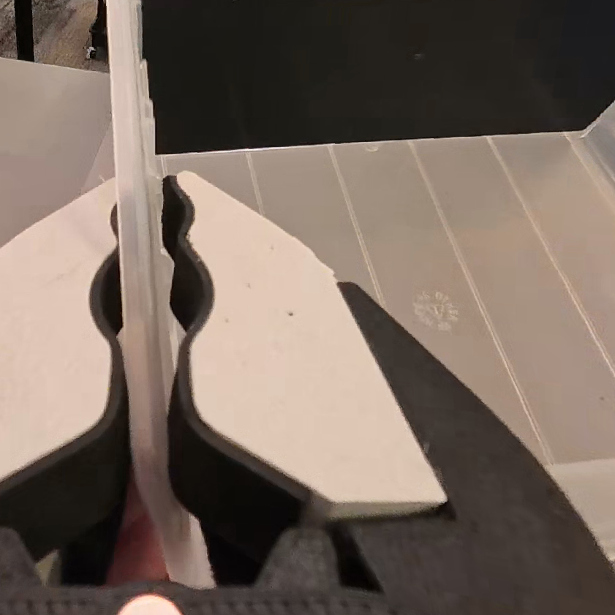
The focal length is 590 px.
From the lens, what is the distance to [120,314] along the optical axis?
0.10m

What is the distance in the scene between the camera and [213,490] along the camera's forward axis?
7.3cm

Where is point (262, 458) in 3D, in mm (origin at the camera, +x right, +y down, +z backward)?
(-6, 17, -71)

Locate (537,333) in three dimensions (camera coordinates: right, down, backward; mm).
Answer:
(72, 6, -229)

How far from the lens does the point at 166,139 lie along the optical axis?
0.700 feet

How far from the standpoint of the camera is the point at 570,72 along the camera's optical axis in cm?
23.4

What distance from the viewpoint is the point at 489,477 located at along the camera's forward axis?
0.08 meters

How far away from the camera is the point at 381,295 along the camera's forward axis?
22.1cm

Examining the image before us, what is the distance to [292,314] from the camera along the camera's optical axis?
0.09 m

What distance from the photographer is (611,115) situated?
0.848 ft

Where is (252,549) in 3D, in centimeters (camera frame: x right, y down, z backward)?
(-0.8, 2.9, -7.6)

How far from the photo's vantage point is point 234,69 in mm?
189
